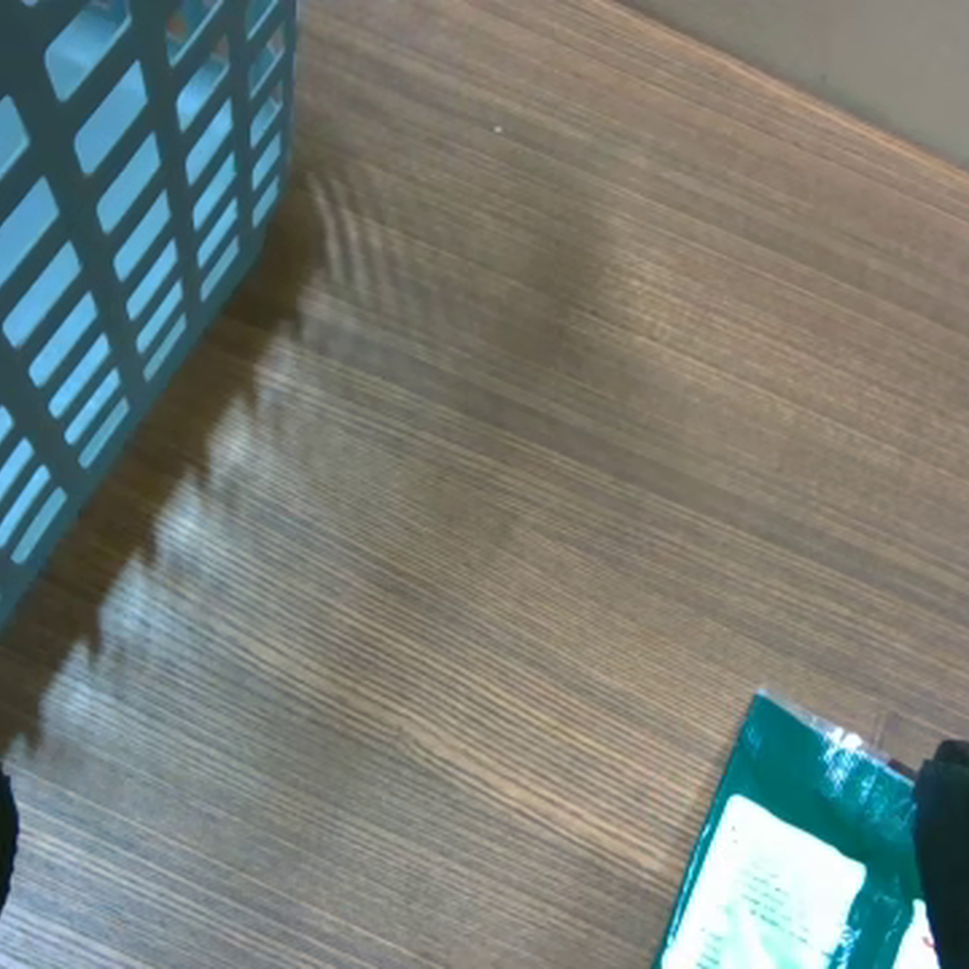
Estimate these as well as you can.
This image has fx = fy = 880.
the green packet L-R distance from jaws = Right by 4.5 inches
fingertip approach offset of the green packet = 5.5 inches
